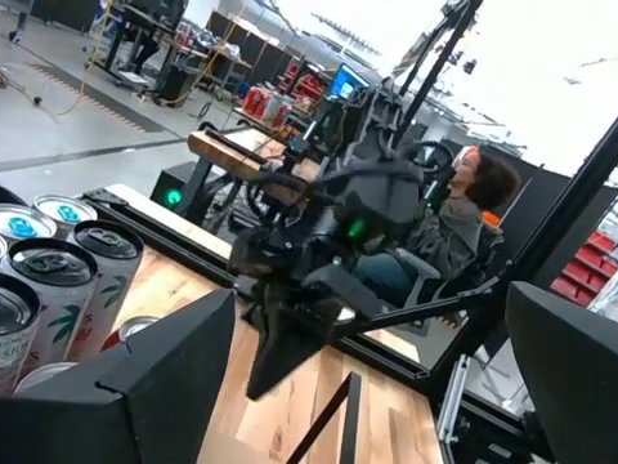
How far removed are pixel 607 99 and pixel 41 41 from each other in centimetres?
654.1

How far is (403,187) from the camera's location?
36.6 centimetres

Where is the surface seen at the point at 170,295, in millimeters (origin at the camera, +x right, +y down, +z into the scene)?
(-219, 101, 668)

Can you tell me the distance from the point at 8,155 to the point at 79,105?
166.6 centimetres

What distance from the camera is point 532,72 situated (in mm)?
4394

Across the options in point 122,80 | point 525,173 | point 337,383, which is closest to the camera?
point 337,383

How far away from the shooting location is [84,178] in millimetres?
2874

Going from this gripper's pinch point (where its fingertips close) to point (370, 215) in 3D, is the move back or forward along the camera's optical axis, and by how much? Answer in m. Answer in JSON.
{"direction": "forward", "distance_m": 0.246}

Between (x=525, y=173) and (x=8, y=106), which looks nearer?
(x=8, y=106)

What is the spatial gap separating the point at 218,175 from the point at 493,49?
3.879 meters

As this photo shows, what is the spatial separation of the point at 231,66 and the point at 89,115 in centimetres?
190.1

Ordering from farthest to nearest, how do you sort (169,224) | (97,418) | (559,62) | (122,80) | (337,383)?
(122,80)
(559,62)
(169,224)
(337,383)
(97,418)

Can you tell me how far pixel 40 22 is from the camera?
571.2cm

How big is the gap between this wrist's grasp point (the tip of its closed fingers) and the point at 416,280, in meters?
1.954

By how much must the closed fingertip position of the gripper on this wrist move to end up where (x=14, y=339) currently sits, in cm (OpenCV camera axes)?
(-16.7, 3.6, 11.1)

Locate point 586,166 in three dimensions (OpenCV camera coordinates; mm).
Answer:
(442, -104, 645)

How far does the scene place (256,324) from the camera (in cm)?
38.8

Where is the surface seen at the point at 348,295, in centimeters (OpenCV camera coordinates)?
(3.0, 4.8, 31.5)

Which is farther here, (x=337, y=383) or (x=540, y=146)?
(x=540, y=146)

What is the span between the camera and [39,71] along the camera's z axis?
173.76 inches

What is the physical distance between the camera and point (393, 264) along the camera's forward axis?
6.625 feet

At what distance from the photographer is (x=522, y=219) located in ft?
10.717

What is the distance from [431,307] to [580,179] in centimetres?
31.8

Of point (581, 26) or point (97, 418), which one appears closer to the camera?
point (97, 418)

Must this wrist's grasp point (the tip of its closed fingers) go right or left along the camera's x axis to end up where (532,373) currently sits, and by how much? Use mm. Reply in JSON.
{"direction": "right", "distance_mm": 36}

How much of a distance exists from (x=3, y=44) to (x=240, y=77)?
247.6 centimetres

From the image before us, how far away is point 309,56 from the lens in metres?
4.859
